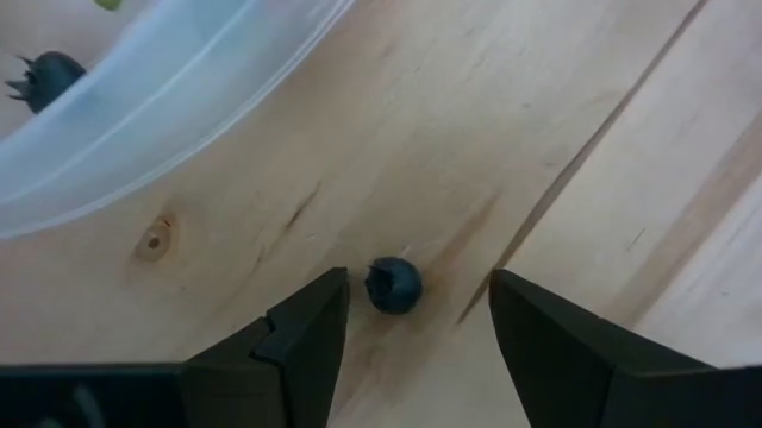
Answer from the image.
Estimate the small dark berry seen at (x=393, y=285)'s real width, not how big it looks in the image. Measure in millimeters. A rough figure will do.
About 16 mm.

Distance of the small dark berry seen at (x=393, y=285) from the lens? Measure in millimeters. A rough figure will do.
Around 107 mm.

